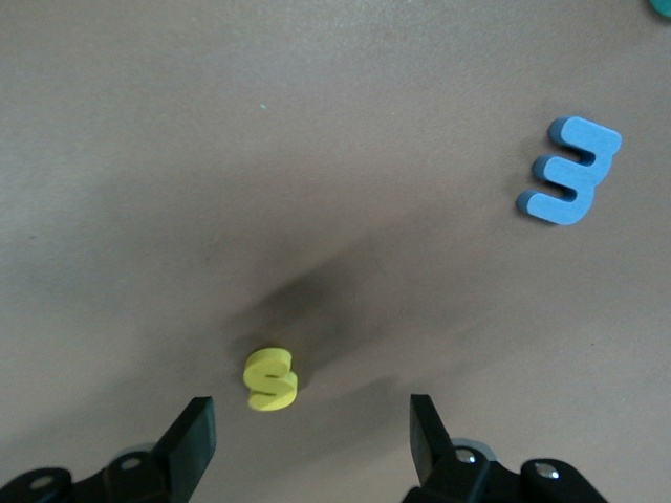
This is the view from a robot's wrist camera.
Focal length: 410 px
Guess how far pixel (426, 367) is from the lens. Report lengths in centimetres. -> 17.4
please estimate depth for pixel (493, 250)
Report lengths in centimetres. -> 15.9
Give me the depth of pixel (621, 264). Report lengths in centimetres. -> 16.7
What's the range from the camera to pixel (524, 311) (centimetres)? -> 17.0
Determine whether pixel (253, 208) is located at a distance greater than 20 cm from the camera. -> no
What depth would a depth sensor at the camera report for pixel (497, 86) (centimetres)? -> 13.9
